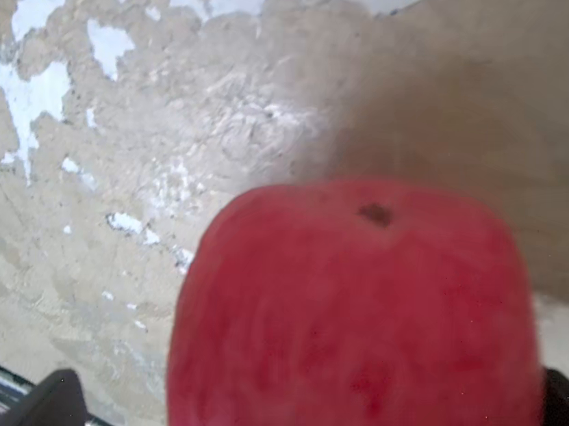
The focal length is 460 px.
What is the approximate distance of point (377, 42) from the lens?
0.344 feet

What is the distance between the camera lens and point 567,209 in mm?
107

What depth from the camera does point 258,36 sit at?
0.12 meters

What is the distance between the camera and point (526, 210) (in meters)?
0.11

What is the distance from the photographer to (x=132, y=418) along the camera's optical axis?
20.7 cm

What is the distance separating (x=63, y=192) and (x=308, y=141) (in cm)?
9.4

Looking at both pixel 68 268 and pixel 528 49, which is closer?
pixel 528 49

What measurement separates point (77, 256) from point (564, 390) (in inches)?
6.11

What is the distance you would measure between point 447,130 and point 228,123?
5.9 centimetres

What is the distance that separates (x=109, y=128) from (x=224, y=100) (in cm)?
4.3

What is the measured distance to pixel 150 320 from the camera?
0.18m

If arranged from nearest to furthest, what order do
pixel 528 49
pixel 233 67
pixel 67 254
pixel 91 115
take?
pixel 528 49 < pixel 233 67 < pixel 91 115 < pixel 67 254

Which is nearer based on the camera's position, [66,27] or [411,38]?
[411,38]

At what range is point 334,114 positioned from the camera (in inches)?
4.60

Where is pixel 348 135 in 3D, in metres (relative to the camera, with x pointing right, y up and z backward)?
(0.017, 0.019, -0.118)

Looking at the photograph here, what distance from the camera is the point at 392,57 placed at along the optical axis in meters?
0.10

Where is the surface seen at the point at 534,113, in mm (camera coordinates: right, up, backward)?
(56, 21, -100)

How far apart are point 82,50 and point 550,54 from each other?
12.6 centimetres

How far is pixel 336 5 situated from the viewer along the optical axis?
0.342 ft

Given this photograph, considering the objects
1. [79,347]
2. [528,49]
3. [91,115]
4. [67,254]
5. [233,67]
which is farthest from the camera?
[79,347]

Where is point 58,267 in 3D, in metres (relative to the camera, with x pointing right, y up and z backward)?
(-0.085, -0.018, -0.183)

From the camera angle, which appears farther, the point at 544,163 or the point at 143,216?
the point at 143,216

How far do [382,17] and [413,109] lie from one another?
0.02 meters
